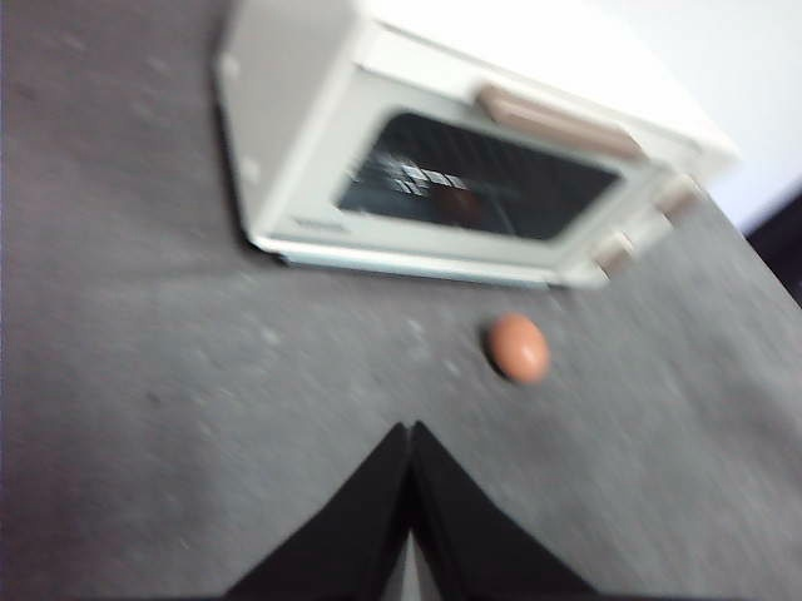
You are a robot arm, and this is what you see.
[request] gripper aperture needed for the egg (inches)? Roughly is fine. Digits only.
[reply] 2
